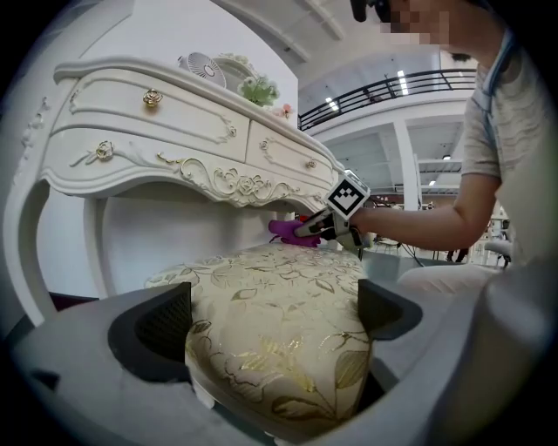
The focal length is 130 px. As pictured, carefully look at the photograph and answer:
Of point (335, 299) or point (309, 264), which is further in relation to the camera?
point (309, 264)

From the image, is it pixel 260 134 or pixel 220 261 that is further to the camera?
pixel 260 134

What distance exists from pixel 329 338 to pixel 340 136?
3236 mm

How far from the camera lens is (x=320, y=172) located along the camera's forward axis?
0.421 m

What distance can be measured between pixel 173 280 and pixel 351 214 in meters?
0.289

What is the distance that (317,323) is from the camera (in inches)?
2.81

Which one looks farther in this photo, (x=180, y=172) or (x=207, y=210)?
(x=207, y=210)

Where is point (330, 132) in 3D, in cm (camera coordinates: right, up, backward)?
(119.5, 199.4, -250.9)

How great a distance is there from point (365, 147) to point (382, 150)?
0.427m

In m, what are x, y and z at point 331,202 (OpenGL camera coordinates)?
(0.107, 0.038, -0.249)

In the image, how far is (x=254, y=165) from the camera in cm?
28.6

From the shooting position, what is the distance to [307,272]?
16.0cm

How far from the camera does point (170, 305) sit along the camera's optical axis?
6.3cm

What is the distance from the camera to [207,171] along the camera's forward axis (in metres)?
0.211

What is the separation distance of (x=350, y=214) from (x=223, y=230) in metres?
0.605

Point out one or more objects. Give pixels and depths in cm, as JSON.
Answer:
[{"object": "seat", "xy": [280, 296], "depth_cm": 10.4}]

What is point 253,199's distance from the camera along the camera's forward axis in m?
0.283

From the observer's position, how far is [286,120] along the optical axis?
0.554 m
